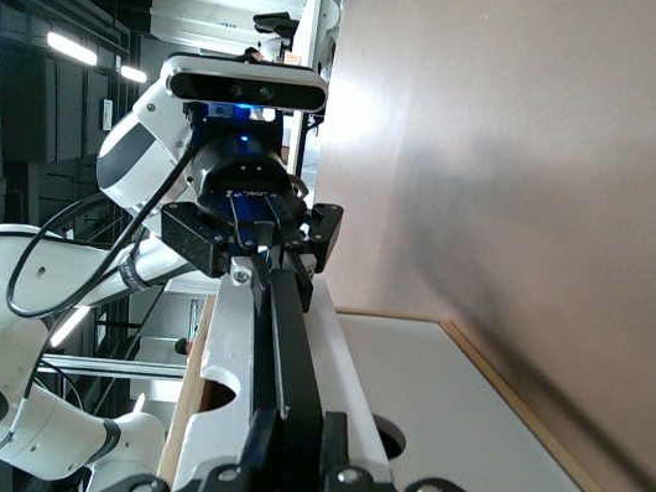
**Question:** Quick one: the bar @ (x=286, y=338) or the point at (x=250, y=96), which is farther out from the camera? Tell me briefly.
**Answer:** I'd go with the point at (x=250, y=96).

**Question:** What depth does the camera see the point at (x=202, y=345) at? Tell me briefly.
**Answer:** The depth is 11.1 inches.

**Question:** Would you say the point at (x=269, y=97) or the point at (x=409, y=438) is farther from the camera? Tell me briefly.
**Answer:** Farther: the point at (x=269, y=97)

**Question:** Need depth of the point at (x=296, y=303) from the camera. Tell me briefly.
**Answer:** Its depth is about 8.6 inches.

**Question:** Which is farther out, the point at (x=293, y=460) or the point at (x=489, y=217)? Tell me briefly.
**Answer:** The point at (x=489, y=217), it's more distant.

